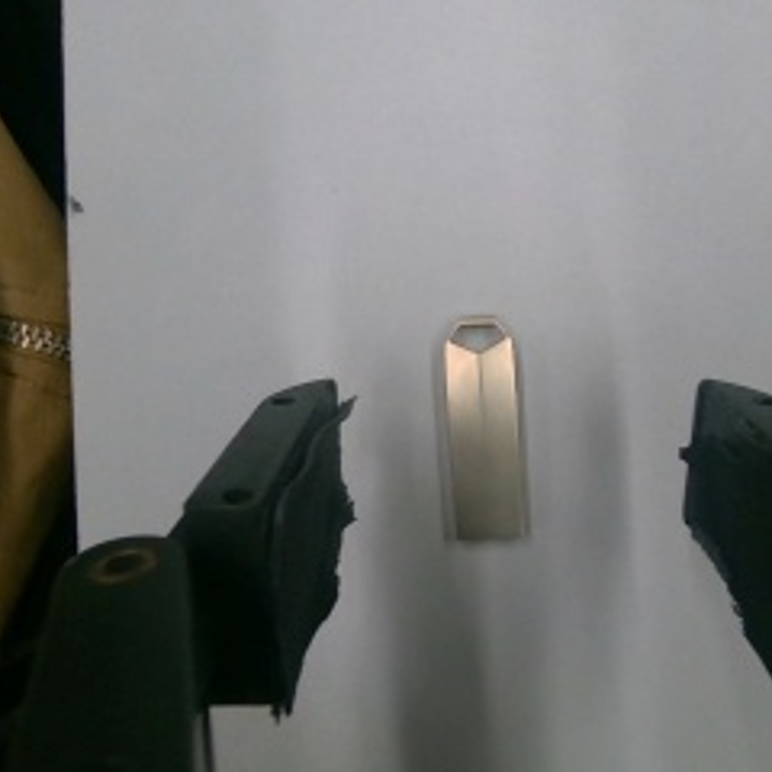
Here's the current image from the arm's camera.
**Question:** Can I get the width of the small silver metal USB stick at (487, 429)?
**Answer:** 1.5 centimetres.

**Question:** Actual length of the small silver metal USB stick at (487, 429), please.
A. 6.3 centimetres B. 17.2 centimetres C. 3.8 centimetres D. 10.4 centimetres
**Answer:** C.

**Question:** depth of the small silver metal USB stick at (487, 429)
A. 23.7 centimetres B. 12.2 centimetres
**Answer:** B.

